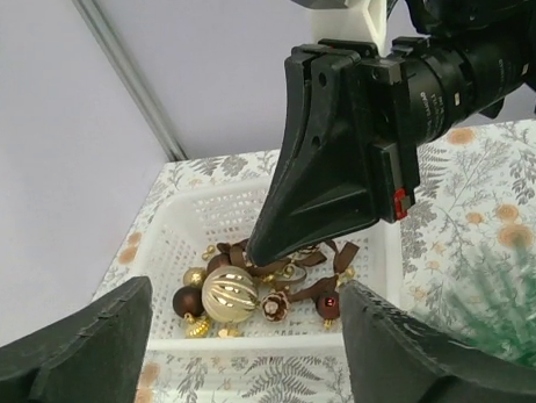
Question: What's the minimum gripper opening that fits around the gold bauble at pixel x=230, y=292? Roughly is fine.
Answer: 7 centimeters

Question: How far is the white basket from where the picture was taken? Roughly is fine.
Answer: 72 centimeters

